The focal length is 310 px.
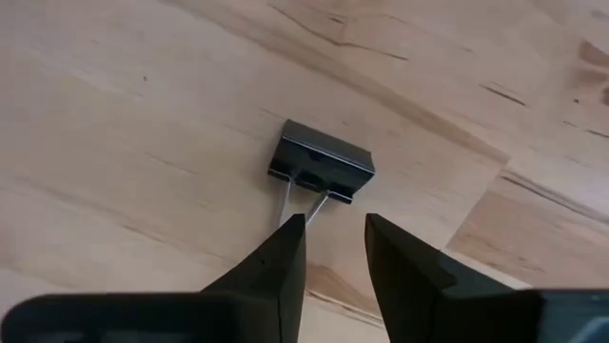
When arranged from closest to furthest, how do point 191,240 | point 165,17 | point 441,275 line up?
point 441,275 → point 165,17 → point 191,240

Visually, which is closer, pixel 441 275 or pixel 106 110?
pixel 441 275

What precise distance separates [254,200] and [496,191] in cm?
9.0

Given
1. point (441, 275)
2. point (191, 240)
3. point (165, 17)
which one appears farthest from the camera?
point (191, 240)

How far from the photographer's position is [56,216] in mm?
110

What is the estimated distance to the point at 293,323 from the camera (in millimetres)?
78

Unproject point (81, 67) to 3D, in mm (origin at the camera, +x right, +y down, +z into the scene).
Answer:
(-70, -32, 93)

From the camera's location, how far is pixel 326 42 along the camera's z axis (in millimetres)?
94

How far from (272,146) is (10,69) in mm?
82

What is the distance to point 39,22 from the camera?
88mm

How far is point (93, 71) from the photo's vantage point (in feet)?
0.306

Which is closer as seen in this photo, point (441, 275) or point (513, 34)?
point (441, 275)

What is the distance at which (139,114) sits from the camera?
3.88 inches

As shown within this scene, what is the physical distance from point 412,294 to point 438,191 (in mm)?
56

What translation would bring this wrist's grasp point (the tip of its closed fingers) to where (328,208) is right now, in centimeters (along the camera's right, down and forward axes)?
(-0.4, -0.5, 0.4)

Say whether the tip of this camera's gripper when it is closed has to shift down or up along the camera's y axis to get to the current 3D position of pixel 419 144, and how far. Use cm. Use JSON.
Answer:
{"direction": "up", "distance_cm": 2.8}

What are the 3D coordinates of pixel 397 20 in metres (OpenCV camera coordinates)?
(0.026, -0.046, 0.093)

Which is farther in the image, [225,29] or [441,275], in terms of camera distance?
[225,29]

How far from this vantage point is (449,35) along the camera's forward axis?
0.095m

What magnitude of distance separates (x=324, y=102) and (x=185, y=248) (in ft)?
0.246

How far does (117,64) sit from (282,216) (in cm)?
7.2

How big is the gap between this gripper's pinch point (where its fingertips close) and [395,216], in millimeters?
23

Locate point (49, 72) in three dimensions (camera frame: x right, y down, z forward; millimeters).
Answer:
(-80, -30, 93)

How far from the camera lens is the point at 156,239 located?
0.376ft

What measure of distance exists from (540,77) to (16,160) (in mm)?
176

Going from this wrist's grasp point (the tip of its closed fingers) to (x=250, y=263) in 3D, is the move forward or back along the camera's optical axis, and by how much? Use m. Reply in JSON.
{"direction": "back", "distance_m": 0.040}

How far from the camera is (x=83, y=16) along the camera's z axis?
8.8 cm
